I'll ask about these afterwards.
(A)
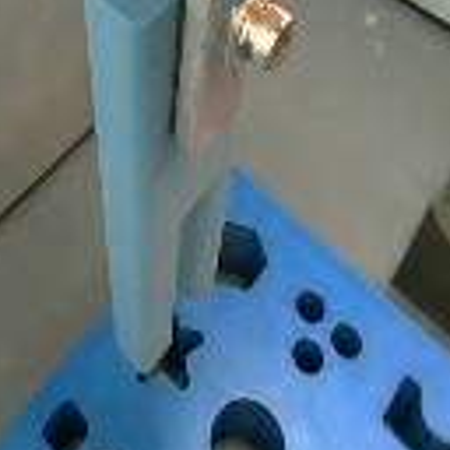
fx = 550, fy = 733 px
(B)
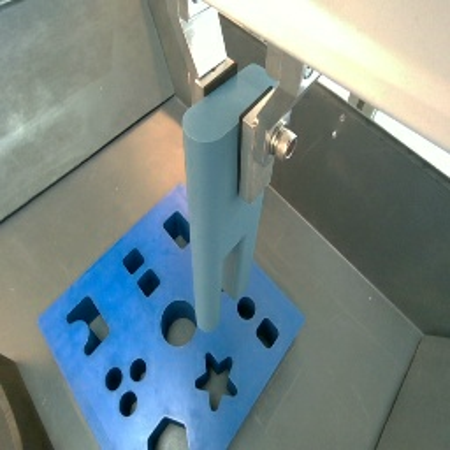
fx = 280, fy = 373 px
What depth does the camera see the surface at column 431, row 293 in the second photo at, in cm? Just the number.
36.0
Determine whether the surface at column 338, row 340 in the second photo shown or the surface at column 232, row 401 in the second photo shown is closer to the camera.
surface at column 232, row 401 in the second photo shown
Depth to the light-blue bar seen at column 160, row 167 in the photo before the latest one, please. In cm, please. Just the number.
15.2
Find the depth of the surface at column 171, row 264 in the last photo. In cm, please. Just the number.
35.9
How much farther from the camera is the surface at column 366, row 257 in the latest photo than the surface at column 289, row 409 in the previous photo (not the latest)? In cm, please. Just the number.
6.9
